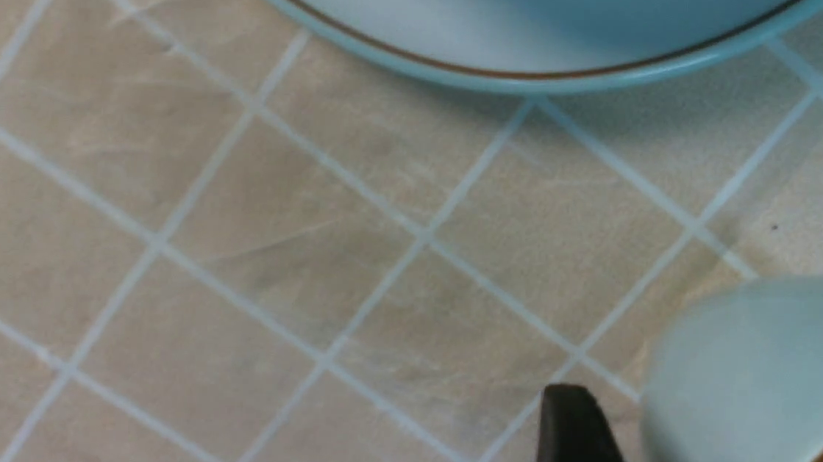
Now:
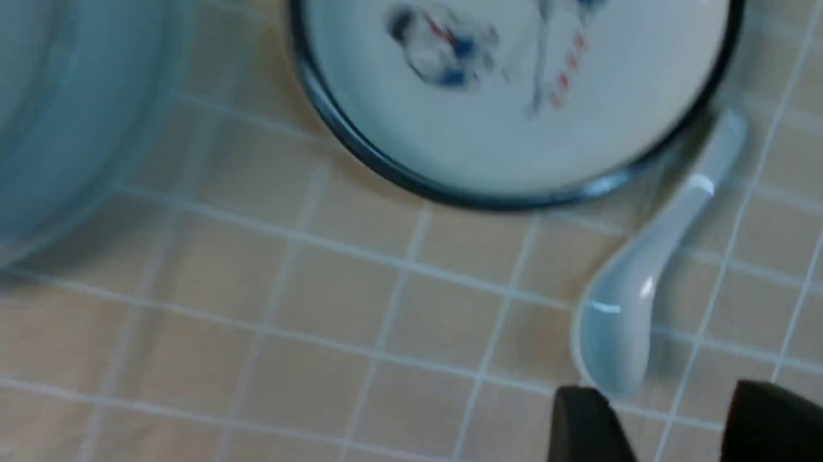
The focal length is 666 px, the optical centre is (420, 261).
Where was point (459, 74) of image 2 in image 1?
out of view
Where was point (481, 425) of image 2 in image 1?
out of view
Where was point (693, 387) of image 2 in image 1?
out of view
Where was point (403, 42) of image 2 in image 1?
out of view
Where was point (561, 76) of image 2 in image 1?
out of view
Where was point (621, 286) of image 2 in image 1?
out of view
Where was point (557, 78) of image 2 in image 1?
out of view
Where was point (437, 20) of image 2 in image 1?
out of view
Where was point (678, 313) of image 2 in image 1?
out of view
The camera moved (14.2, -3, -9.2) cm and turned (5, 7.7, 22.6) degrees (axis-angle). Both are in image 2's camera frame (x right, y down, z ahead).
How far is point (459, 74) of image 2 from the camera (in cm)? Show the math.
In image 1: out of view, so can't triangulate
Depth by eye ≈ 27.0 cm
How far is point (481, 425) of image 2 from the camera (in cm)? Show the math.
In image 1: out of view, so can't triangulate
Depth by eye ≈ 29.0 cm
